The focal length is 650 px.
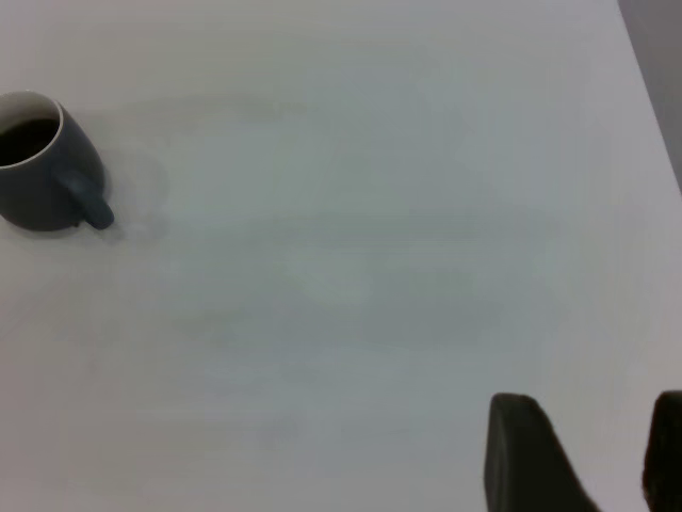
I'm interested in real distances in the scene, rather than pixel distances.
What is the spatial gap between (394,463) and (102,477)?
0.205 m

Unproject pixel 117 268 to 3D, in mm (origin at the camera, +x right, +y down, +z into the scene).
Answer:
(-180, 6, 539)

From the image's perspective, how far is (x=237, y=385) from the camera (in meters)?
0.491

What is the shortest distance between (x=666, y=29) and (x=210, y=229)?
0.643 m

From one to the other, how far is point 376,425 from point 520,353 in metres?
0.128

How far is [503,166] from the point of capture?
23.61 inches

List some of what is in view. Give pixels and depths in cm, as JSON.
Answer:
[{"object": "cup", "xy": [44, 181], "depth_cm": 50.0}]

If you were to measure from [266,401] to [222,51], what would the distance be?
37.2 centimetres

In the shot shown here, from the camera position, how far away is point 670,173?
60.0 centimetres

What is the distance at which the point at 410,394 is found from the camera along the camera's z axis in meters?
0.490

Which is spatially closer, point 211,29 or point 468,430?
point 468,430

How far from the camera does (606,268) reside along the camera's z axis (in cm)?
54.8

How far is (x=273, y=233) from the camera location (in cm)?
55.9

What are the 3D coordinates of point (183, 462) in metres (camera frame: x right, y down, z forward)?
(-0.107, 0.142, 0.462)

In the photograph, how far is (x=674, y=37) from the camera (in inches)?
32.13

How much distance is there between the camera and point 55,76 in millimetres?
643

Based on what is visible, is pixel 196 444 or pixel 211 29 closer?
pixel 196 444
